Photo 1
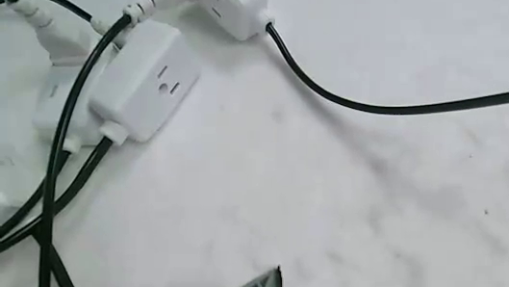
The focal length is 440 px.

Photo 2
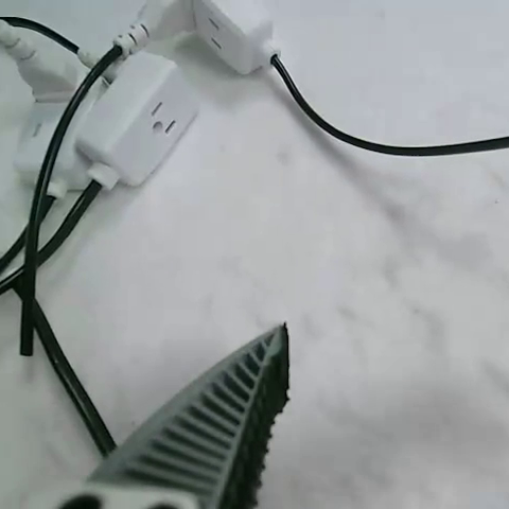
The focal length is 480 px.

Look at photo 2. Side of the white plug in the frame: left.
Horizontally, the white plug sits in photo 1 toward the left.
